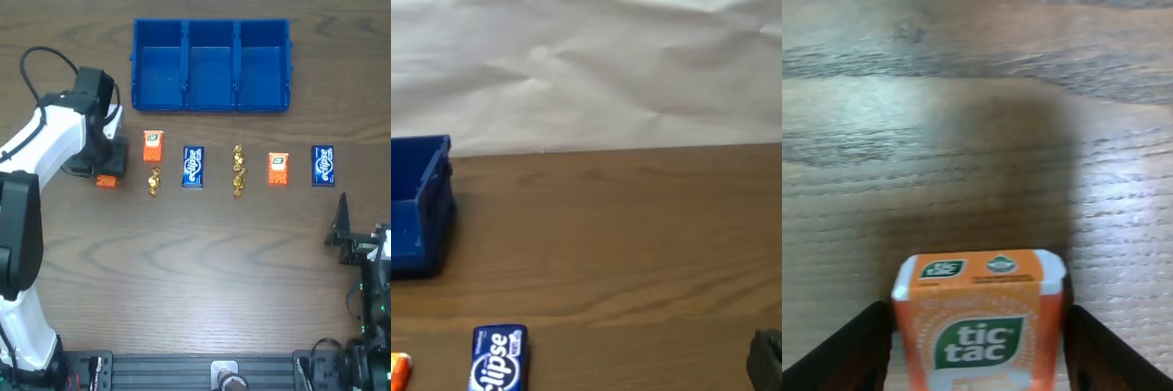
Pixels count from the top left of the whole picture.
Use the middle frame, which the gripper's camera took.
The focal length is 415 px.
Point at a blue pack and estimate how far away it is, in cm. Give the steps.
Position in the image: (494, 373)
Opposite edges: (469, 375), (522, 375)
Size in the image = 522 − 469 = 53 px
Real size ≈ 3.4 cm
Distance = focal length × real size / size in the image = 415 × 3.4 / 53 = 26.6 cm
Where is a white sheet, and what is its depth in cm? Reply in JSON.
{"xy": [577, 60], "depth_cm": 56.1}
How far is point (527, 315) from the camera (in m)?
0.339
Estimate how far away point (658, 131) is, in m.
0.628
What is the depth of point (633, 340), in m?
0.315
